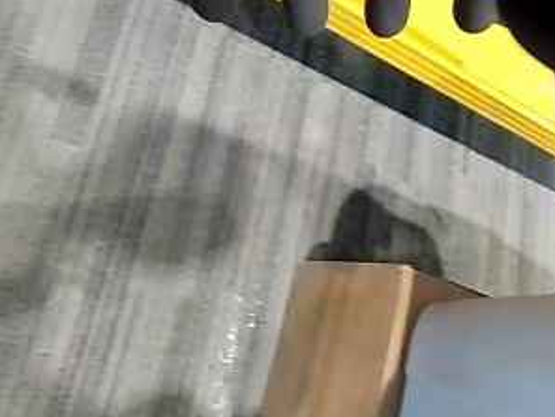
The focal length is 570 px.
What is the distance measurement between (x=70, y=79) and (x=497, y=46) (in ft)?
1.321

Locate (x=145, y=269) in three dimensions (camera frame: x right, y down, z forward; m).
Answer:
(-0.121, 0.056, 0.568)

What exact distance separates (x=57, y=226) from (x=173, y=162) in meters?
0.116

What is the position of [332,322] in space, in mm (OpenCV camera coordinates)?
(61, 122, 621)

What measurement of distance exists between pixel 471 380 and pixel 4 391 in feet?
1.259

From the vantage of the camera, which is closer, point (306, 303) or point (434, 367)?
point (434, 367)

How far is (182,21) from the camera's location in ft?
1.971

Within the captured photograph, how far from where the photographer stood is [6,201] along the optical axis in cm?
52.6

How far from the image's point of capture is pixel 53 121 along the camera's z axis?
0.543 metres

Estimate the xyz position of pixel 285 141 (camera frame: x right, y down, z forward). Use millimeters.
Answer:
(10, -76, 644)

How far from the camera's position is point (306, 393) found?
606 mm

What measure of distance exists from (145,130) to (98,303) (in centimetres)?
16.5

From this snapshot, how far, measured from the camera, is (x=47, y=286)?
1.760 ft

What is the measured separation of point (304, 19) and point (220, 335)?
45.8 centimetres

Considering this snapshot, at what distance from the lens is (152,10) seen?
0.587 meters

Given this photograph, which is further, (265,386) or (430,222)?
(430,222)

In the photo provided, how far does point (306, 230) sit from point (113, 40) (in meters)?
0.275

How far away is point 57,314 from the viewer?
1.766 ft

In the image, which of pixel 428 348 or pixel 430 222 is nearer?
pixel 428 348

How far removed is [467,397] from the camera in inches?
17.99

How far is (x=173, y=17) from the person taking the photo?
597 millimetres
